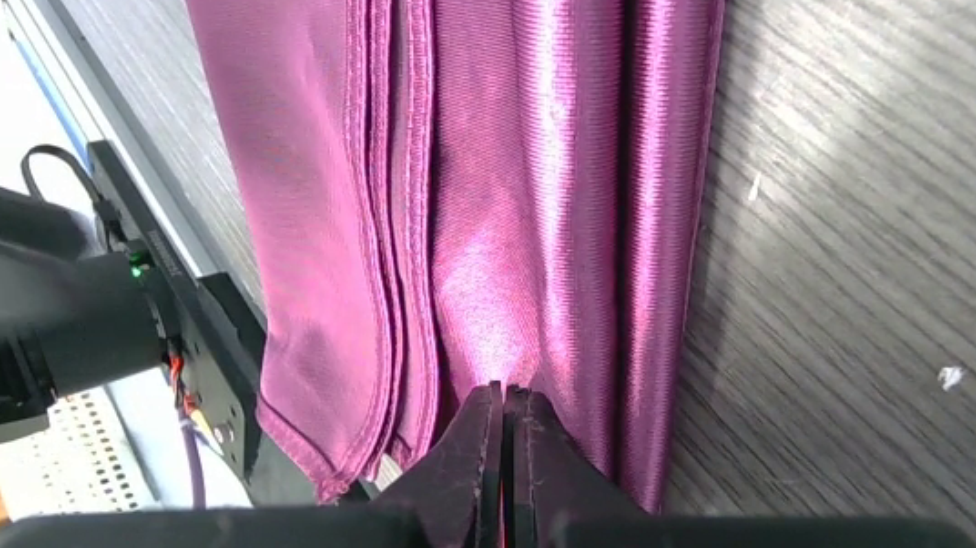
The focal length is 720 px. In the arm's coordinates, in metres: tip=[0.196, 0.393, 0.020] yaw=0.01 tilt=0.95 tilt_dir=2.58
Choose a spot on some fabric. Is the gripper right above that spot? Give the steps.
Fabric: at (463, 75)
Where the gripper would land: (521, 403)
Gap right in the picture ≈ -0.017 m
Gap up in the picture ≈ 0.064 m
Picture right, in the arm's axes = (cos(yaw), sin(yaw)) = (cos(0.01), sin(0.01)) = (1.000, 0.010)
Picture up, in the arm's axes = (-sin(yaw), cos(yaw)) = (-0.010, 1.000)
Move = gap right · picture right + gap up · picture up = -0.017 · (1.000, 0.010) + 0.064 · (-0.010, 1.000) = (-0.018, 0.064) m
New position = tip + move = (0.196, 0.393) + (-0.018, 0.064) = (0.178, 0.457) m
Length of the move = √((-0.018)² + 0.064²) = 0.066 m
Lined up (within 0.02 m)? 0.066 ≥ 0.02, so no
